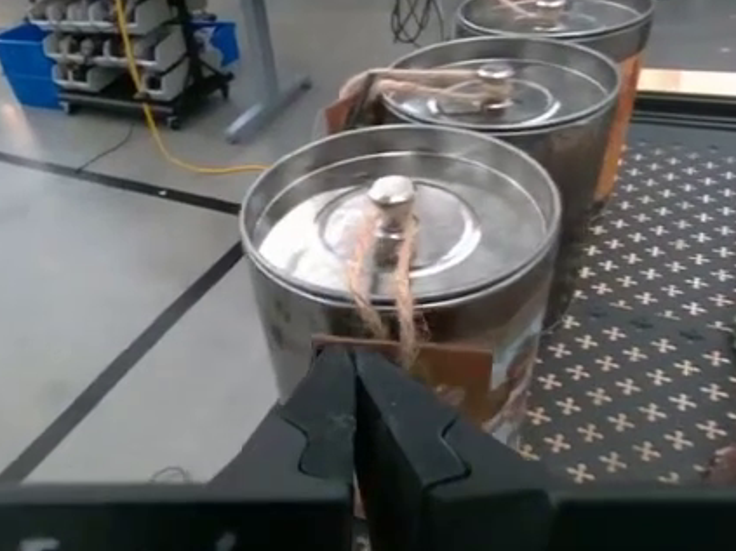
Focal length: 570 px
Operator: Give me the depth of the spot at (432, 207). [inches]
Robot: 5.5 inches
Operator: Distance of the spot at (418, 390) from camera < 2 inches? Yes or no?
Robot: no
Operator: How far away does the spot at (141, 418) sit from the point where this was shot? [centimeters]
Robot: 137.7 centimeters
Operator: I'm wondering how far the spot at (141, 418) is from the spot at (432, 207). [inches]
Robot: 56.0 inches
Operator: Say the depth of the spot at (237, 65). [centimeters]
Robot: 316.8 centimeters
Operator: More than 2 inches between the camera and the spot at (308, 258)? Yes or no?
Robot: yes
